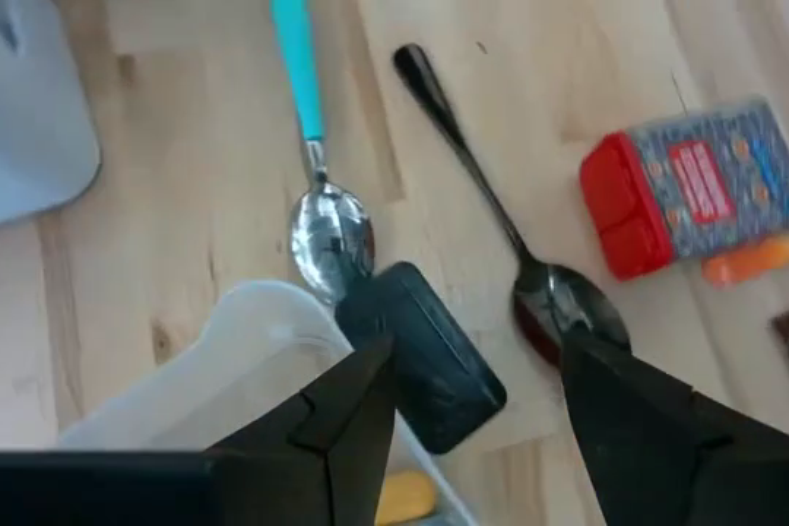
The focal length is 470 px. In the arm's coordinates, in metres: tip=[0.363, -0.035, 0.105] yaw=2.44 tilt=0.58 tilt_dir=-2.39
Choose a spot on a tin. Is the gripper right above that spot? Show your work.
Tin: pixel (420, 363)
Where the gripper would land: (461, 356)
Offset right in the image ≈ -0.013 m
Offset up in the image ≈ -0.002 m
Image right, in the arm's axes = (cos(yaw), sin(yaw)) = (cos(2.44), sin(2.44)) = (-0.764, 0.645)
Image up, in the arm's axes = (-sin(yaw), cos(yaw)) = (-0.645, -0.764)
Move = offset right × image right + offset up × image up = -0.013 × (-0.764, 0.645) + (-0.002) × (-0.645, -0.764) = (0.011, -0.007) m
Target = tip + move = (0.363, -0.035) + (0.011, -0.007) = (0.374, -0.042) m
Length of the move = √(0.011² + (-0.007)²) = 0.013 m
Lined up (within 0.02 m)? 0.013 < 0.02, so yes
